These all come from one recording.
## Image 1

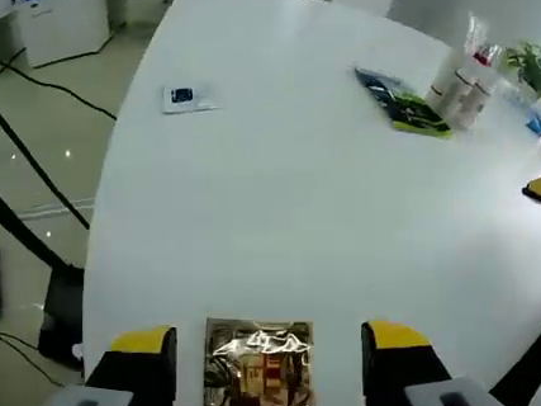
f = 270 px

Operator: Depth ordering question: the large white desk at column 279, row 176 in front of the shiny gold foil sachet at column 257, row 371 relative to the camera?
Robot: no
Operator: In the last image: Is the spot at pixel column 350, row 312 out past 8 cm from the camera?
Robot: yes
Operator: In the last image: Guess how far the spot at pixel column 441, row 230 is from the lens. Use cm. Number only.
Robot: 20.9
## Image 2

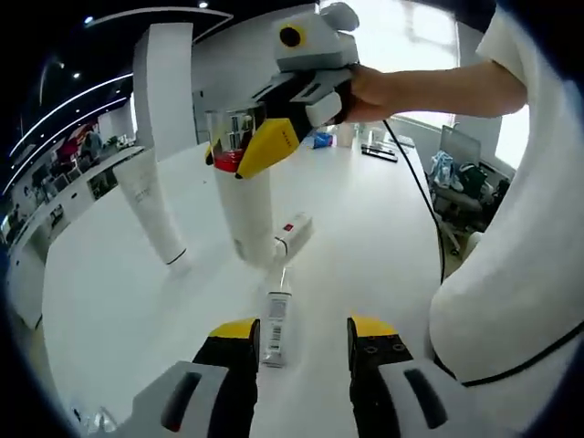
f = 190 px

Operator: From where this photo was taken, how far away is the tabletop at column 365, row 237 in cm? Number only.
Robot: 32.6
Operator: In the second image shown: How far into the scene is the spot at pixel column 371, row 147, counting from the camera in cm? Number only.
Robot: 81.9
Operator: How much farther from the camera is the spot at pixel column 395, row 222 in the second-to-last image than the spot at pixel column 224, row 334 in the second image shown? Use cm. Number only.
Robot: 12.3
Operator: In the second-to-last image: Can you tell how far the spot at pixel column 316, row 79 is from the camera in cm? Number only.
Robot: 32.8
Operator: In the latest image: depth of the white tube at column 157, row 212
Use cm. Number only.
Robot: 19.3
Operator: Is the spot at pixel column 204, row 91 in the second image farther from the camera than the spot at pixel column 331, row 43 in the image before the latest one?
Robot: yes
